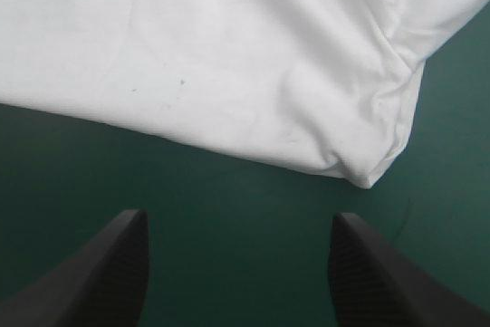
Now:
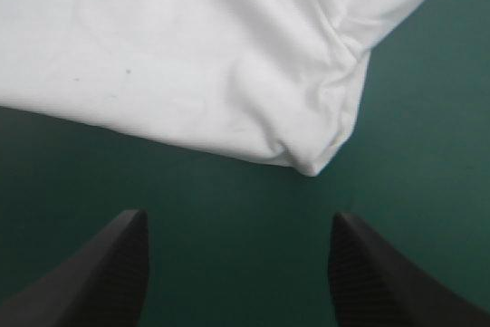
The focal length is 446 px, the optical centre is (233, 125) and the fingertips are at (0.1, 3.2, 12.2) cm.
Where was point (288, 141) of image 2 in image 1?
[342, 152]
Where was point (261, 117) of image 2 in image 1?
[314, 128]
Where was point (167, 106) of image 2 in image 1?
[219, 116]
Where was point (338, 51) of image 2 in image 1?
[392, 61]
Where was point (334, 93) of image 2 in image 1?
[389, 104]
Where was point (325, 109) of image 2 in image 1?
[380, 120]
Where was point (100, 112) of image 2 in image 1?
[156, 122]
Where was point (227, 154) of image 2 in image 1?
[279, 164]
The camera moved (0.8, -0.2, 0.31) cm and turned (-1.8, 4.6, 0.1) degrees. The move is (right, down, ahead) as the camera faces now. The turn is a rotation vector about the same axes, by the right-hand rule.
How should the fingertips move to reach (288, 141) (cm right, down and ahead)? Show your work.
Match in image 1: (342, 152)
Lens distortion: small, but the shift is too small to rely on once the turn is undone
Depth ≈ 21.5 cm
Right of the camera = (x − centre x) × depth ÷ focal length = (288 − 233) × 21.5 ÷ 446 = 2.7 cm
Down from the camera = (y − centre y) × depth ÷ focal length = (141 − 125) × 21.5 ÷ 446 = 0.8 cm
Offset = (right, down, depth) − fingertips = (2.7, 0.8, 21.5) − (0.1, 3.2, 12.2) = (2.6, -2.4, 9.3) cm
Between the fingers? no
